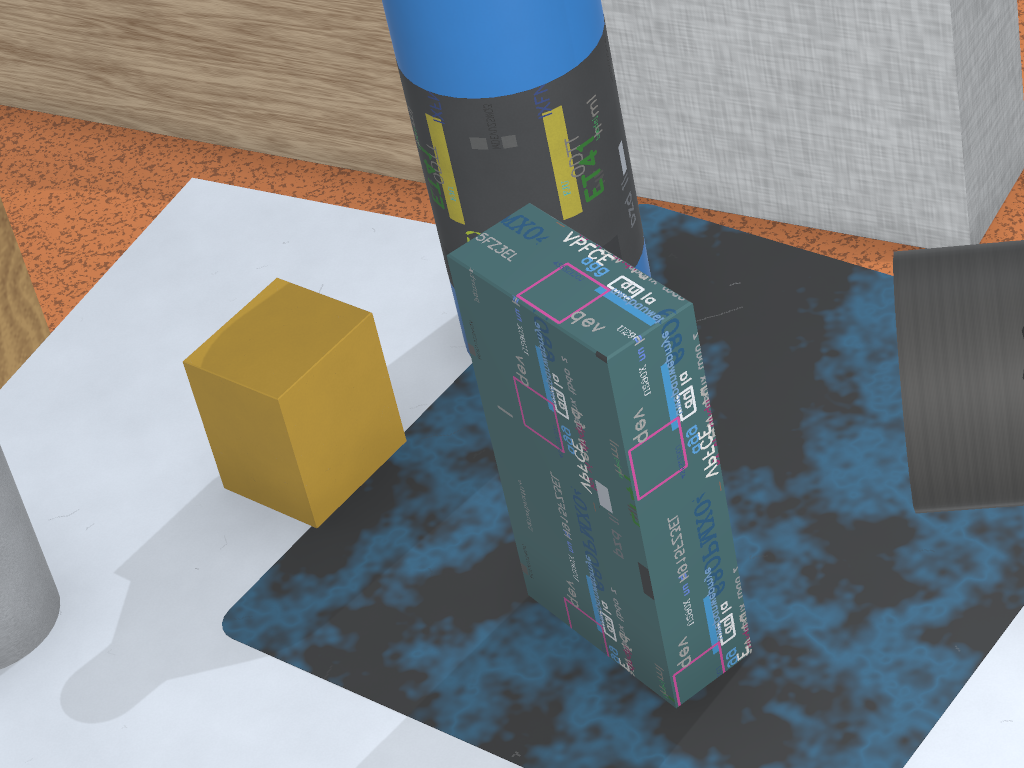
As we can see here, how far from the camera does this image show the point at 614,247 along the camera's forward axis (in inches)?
46.81

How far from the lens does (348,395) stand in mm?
1166

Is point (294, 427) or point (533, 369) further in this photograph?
point (294, 427)

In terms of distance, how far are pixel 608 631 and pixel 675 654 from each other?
38mm

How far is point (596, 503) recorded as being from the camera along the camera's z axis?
3.349 feet

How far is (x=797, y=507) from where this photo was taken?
113.6cm

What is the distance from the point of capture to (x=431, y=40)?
3.643 ft

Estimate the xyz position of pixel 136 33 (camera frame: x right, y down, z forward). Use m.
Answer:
(-0.397, -0.371, 2.943)

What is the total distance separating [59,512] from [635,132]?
1.59 meters

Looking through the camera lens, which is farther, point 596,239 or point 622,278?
point 596,239

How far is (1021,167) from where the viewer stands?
271.7 cm

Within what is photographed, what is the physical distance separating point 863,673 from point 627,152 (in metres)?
0.26

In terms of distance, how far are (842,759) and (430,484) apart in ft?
0.79

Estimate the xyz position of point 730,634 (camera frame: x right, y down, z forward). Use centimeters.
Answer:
(8.4, 9.6, 106.4)

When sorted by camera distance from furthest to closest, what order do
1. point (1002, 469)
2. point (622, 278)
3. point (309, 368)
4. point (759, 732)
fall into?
point (309, 368)
point (759, 732)
point (622, 278)
point (1002, 469)

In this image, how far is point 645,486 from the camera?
0.99 meters

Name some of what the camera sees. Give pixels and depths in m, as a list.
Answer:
- block (296,401): 1.139 m

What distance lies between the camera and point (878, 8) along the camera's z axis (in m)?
2.50
